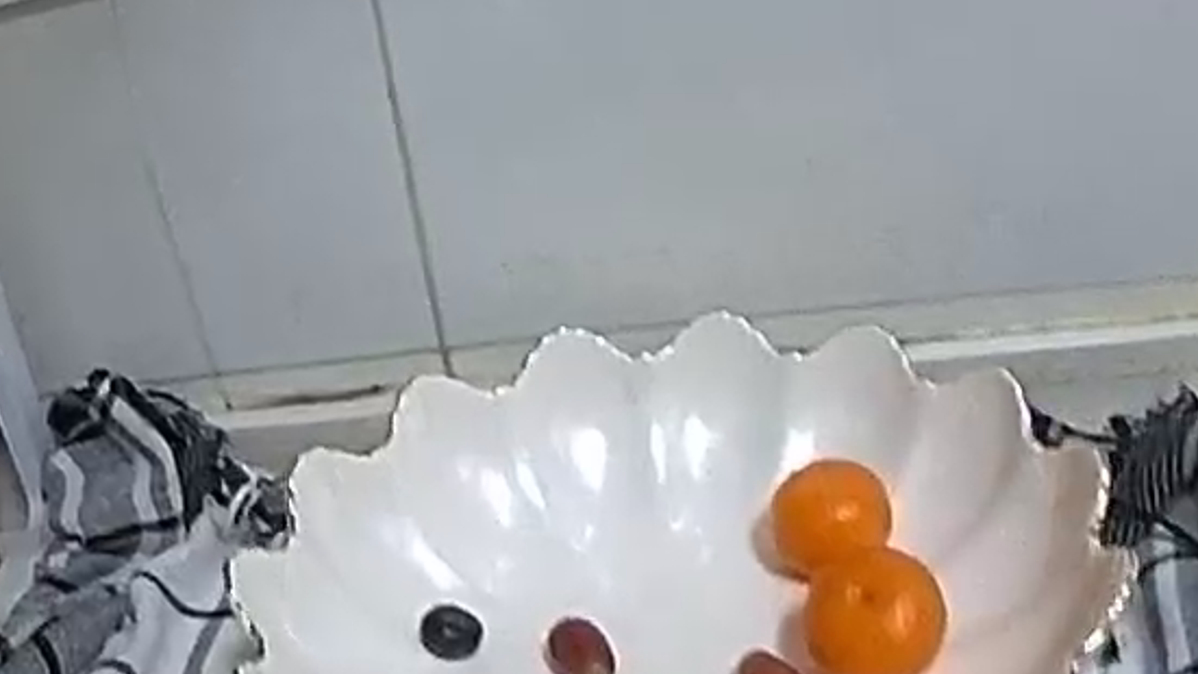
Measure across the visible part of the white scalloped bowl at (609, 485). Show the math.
Actual span ≈ 26.8 cm
Edges: (247, 662), (1129, 564)
Span in the image = √((1129 - 247)² + (662 - 564)²) = 887 px
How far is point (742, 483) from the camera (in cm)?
51.9
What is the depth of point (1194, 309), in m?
0.539
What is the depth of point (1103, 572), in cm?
37.5
